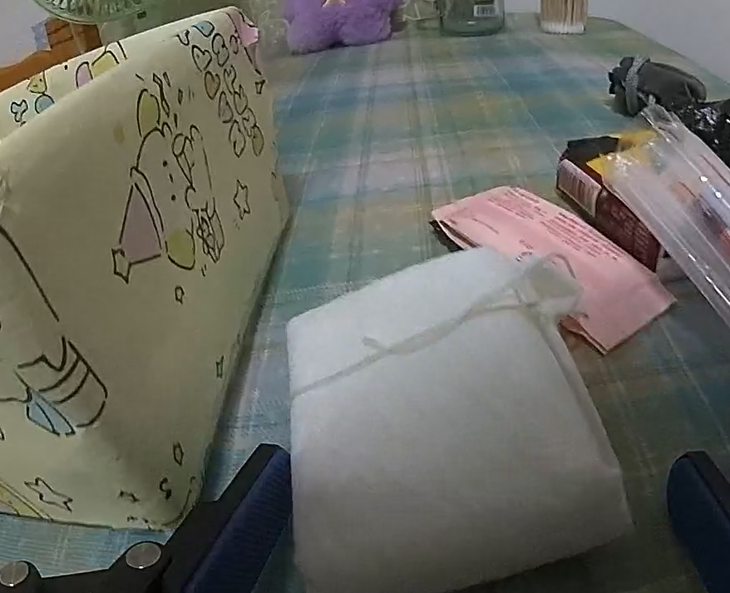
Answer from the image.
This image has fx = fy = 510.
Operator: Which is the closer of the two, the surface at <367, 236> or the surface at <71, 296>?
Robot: The surface at <71, 296>
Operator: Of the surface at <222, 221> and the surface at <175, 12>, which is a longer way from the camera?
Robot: The surface at <175, 12>
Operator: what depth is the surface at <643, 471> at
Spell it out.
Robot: Eleven centimetres
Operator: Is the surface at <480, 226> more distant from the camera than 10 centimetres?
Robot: Yes
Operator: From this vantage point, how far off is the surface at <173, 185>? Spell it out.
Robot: Twelve centimetres
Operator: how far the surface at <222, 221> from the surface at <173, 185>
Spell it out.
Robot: Three centimetres
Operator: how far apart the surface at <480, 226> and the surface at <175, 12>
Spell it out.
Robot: Sixty-four centimetres
